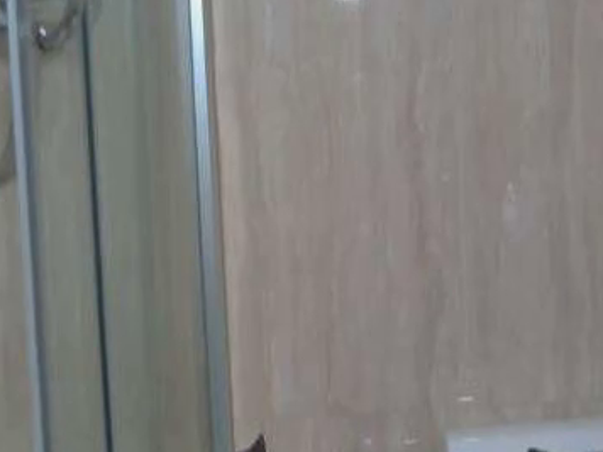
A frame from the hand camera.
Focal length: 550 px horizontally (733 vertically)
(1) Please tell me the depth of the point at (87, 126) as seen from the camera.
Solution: It's 30.1 inches away.
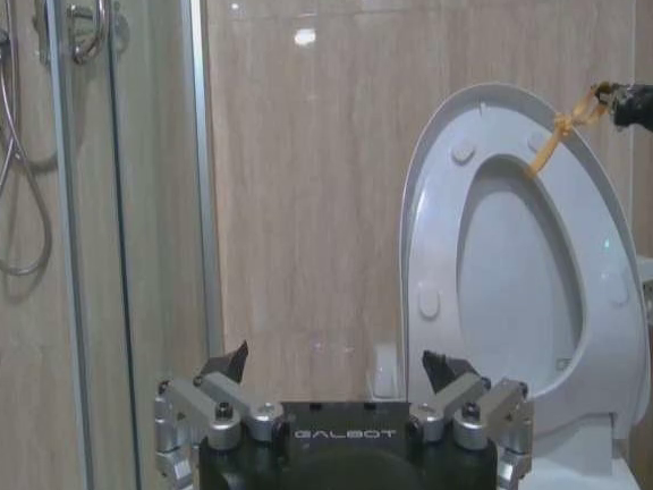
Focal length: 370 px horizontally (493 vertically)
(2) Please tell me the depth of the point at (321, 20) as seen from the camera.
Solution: It's 35.1 inches away.
